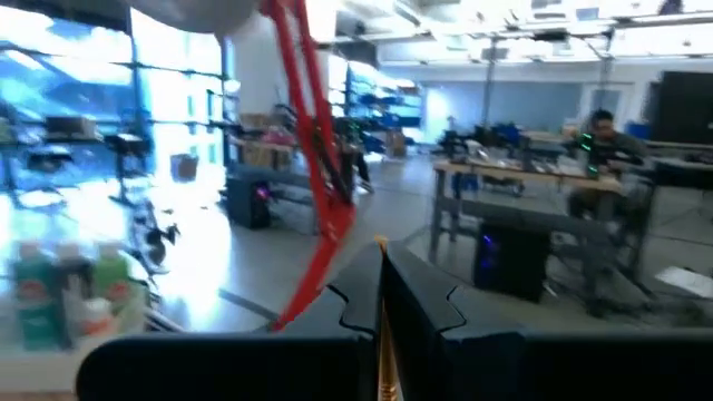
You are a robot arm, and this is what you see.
When you look at this picture and think about how far things are from the camera, which would you say is nearer, the spot at x=412, y=166 or the spot at x=206, y=325? Tell me briefly. The spot at x=206, y=325, by the look of it.
Along the viewing direction, how far away is the spot at x=431, y=107? Tell me briefly. Roughly 5.20 metres.
I wonder if the spot at x=205, y=77 is further away from the camera than the spot at x=603, y=196. True or false? true
Find the distance between the spot at x=706, y=311 and the spot at x=205, y=77. Tell me briefly. My estimate is 5.34 metres.
